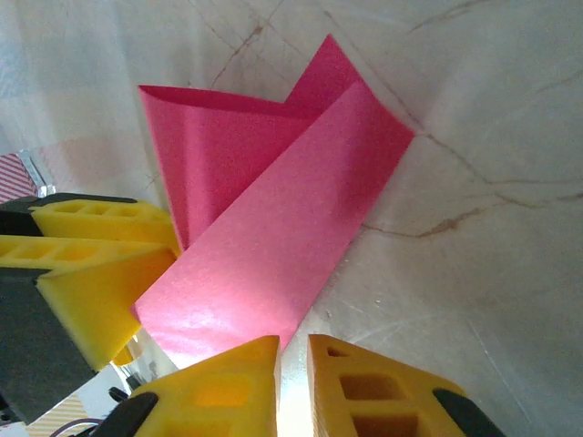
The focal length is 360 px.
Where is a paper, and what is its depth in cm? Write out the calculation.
Position in the image: (258, 261)
Opposite edges: (240, 97), (300, 319)
Span in pixels = √((300 − 240)² + (319 − 97)²) = 230 px
Actual span ≈ 5.8 cm
Distance from the camera = focal length × actual span ÷ span in pixels = 360 × 5.8 ÷ 230 = 9.1 cm
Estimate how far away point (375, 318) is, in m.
0.082
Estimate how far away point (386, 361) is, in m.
0.074
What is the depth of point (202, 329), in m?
0.110
